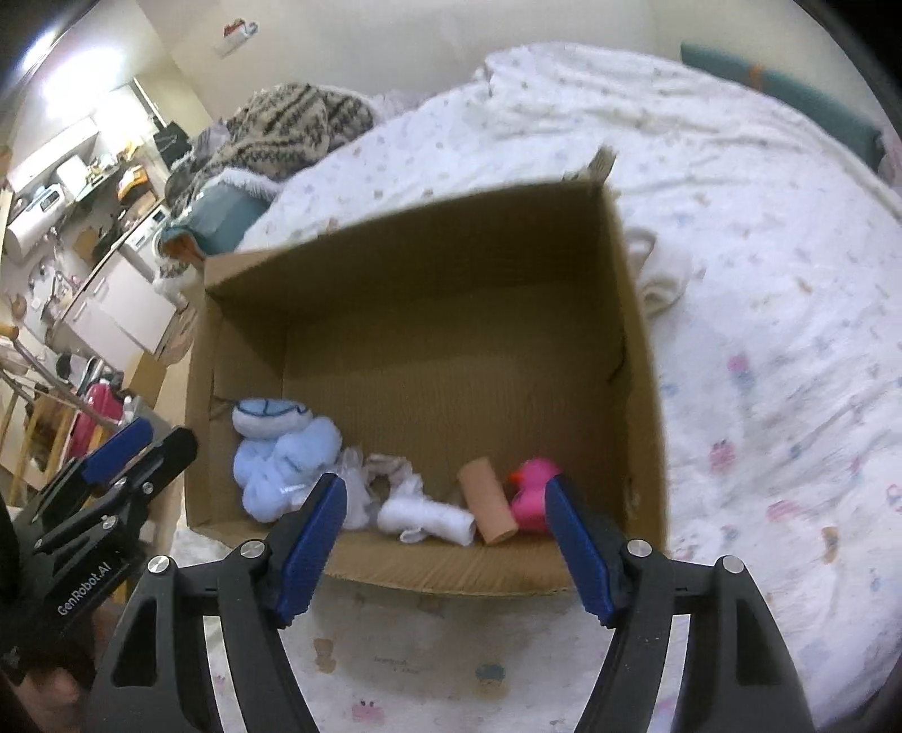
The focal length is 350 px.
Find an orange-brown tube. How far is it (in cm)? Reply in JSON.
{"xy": [483, 494], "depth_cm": 19.6}
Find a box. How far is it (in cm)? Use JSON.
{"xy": [455, 332], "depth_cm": 25.3}
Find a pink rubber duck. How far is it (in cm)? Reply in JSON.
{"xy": [527, 507], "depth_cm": 18.0}
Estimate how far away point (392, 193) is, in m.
0.54
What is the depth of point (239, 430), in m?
0.23
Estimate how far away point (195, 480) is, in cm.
19.4
